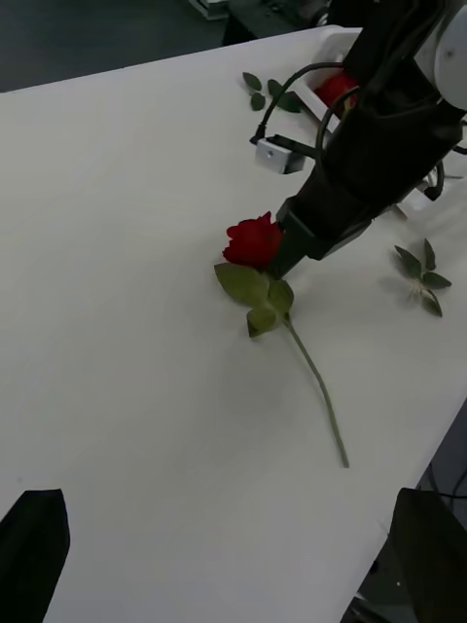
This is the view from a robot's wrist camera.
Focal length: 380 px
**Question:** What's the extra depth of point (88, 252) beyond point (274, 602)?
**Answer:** Approx. 110 mm.

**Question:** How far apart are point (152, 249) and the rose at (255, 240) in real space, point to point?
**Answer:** Approx. 131 mm.

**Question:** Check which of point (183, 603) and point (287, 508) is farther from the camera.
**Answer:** Point (287, 508).

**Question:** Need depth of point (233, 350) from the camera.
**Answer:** Approx. 438 mm.

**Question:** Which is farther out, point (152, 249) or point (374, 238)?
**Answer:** Point (374, 238).

